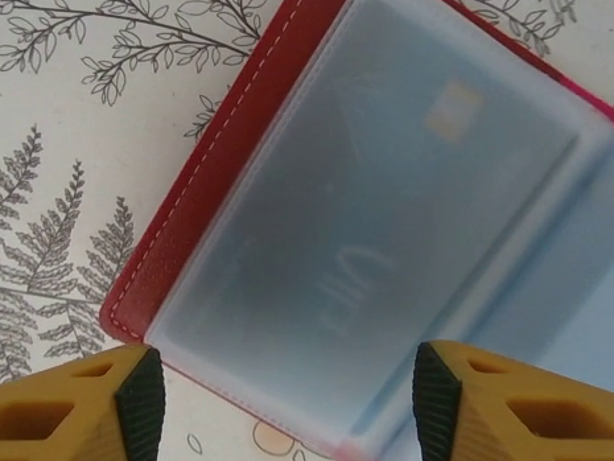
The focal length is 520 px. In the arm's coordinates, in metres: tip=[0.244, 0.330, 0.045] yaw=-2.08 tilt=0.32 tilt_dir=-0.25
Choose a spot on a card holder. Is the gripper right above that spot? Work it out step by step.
Card holder: at (259, 115)
Spot straight below the gripper: (298, 314)
Offset right in the picture ≈ -0.009 m
Offset up in the picture ≈ 0.044 m
Picture right, in the arm's axes = (cos(yaw), sin(yaw)) = (cos(-2.08), sin(-2.08)) = (-0.487, -0.873)
Picture up, in the arm's axes = (-sin(yaw), cos(yaw)) = (0.873, -0.487)
Move = offset right × picture right + offset up × picture up = -0.009 × (-0.487, -0.873) + 0.044 × (0.873, -0.487) = (0.043, -0.014) m
Goal = tip + move = (0.244, 0.330) + (0.043, -0.014) = (0.287, 0.316) m
Distance to move = √(0.043² + (-0.014)²) = 0.045 m
Lined up (within 0.02 m)? 0.045 ≥ 0.02, so no
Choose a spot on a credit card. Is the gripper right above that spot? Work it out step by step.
Credit card: at (391, 181)
Spot straight below the gripper: (298, 314)
Offset right in the picture ≈ 0.020 m
Offset up in the picture ≈ 0.030 m
Picture right, in the arm's axes = (cos(yaw), sin(yaw)) = (cos(-2.08), sin(-2.08)) = (-0.487, -0.873)
Picture up, in the arm's axes = (-sin(yaw), cos(yaw)) = (0.873, -0.487)
Move = offset right × picture right + offset up × picture up = 0.020 × (-0.487, -0.873) + 0.030 × (0.873, -0.487) = (0.016, -0.032) m
Goal = tip + move = (0.244, 0.330) + (0.016, -0.032) = (0.260, 0.298) m
Distance to move = √(0.016² + (-0.032)²) = 0.036 m
Lined up (within 0.02 m)? 0.036 ≥ 0.02, so no
